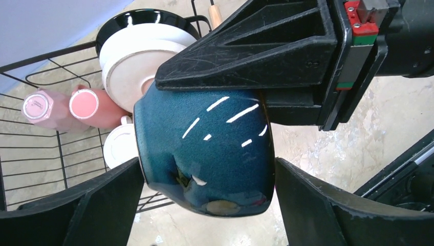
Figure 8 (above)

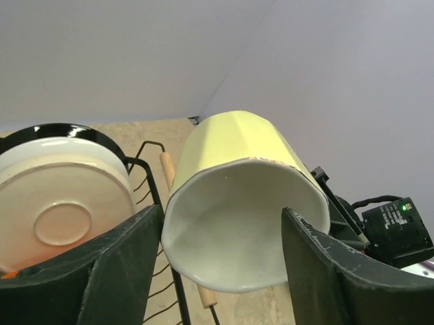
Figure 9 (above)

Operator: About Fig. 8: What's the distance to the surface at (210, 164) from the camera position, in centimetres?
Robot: about 10.7 cm
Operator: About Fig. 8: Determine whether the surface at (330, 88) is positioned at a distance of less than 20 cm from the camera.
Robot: yes
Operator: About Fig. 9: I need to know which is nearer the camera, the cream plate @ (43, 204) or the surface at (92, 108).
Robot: the cream plate @ (43, 204)
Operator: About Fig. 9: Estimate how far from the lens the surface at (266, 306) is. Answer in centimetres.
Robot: about 64.8 cm
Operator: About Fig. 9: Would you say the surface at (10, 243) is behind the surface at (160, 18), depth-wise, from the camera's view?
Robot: no
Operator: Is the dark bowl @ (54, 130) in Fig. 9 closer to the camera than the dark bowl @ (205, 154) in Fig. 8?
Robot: no
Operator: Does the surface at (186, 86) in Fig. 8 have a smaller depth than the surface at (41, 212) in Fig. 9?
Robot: yes
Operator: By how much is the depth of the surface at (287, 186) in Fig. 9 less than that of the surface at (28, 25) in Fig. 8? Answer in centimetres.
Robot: 32.7 cm
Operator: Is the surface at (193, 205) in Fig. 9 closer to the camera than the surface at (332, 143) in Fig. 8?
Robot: yes
